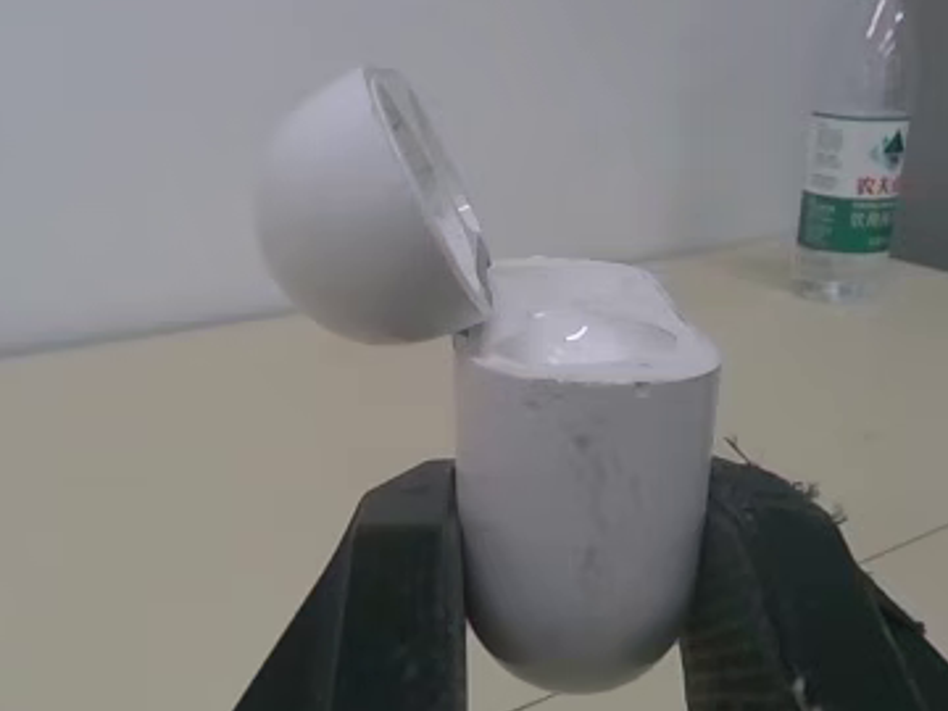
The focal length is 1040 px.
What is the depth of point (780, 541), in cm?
7.5
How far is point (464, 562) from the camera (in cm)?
8.5
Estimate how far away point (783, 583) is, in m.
0.071
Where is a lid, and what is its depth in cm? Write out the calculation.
Position in the image: (369, 235)
Opposite edges: (303, 103), (421, 339)
Apparent span = sqrt((421 - 303)^2 + (339 - 103)^2) = 264 px
Real span ≈ 2.0 cm
Depth = focal length * real span / apparent span = 1040 * 2.0 / 264 = 7.9 cm
